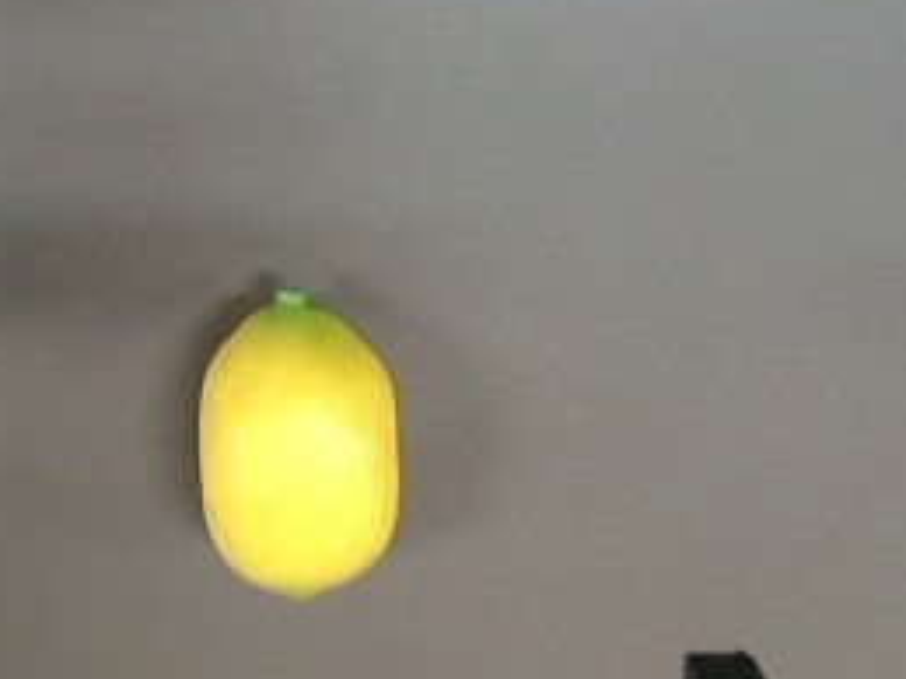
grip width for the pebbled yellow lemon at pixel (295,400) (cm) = 6
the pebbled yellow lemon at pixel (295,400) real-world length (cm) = 9
